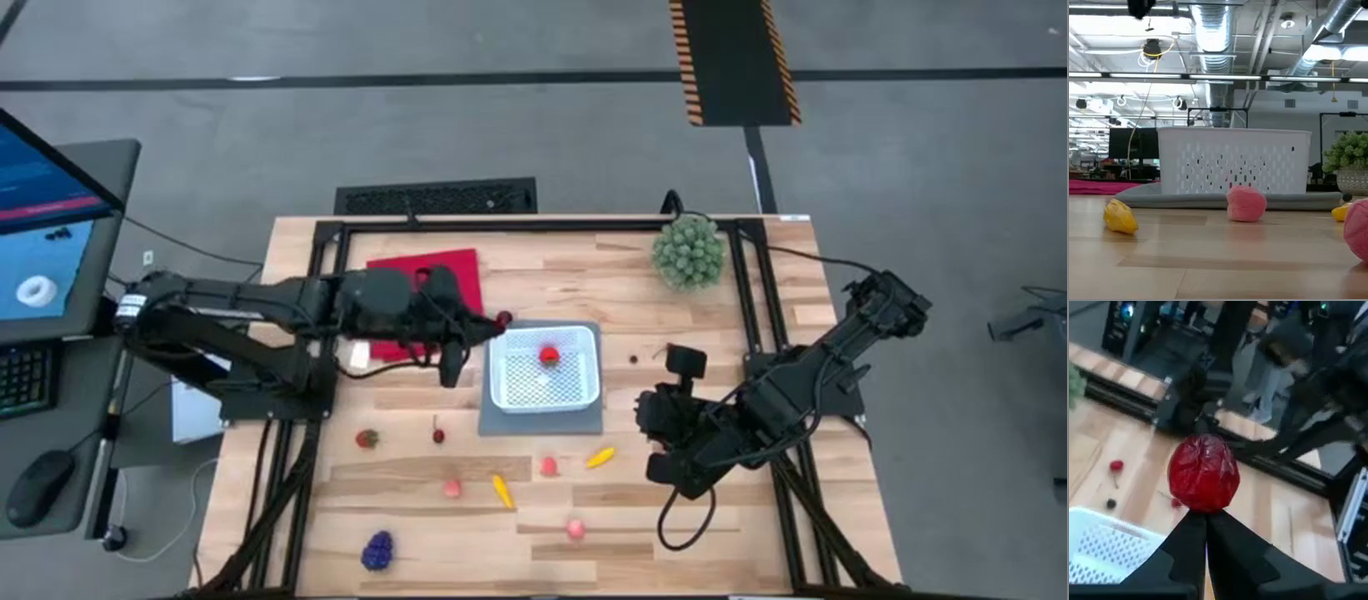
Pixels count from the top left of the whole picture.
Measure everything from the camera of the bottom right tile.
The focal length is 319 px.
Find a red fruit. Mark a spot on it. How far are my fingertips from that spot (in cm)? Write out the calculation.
Where the fingertips would meet: at (1203, 521), depth ≈ 11.0 cm
Red fruit: at (1202, 473), depth ≈ 9.5 cm
Forward = object depth − fingertip depth = 9.5 − 11.0 = -1.5 cm
Right of the fingertips ≈ -0.2 cm
Down from the fingertips ≈ -1.7 cm
Distance = √(forward² + right² + down²) = √((-1.5)² + (-0.2)² + (-1.7)²) = 2.3 cm
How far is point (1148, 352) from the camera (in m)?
2.576
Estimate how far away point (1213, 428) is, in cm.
69.9
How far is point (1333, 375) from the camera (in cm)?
29.1
